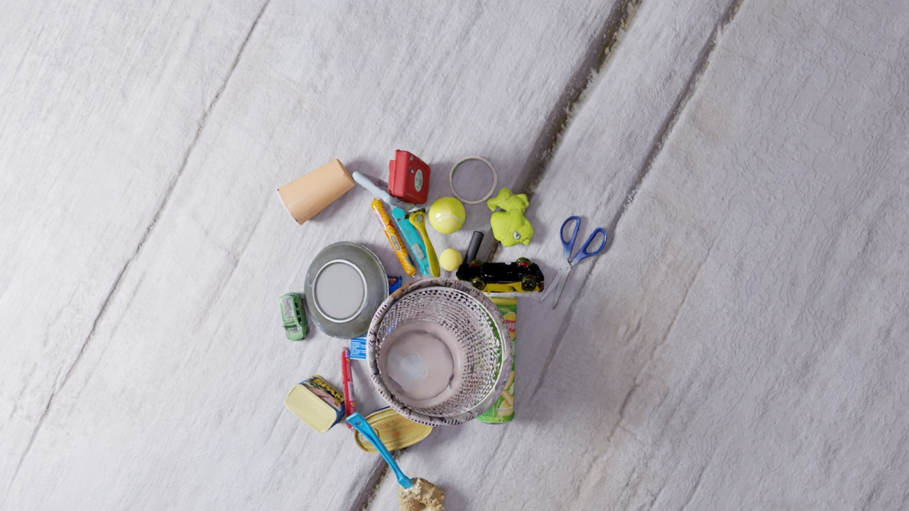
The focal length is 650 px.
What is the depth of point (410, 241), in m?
1.175
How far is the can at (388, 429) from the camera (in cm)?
116.7
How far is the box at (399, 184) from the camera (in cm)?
109.0
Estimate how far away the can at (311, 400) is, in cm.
116.9
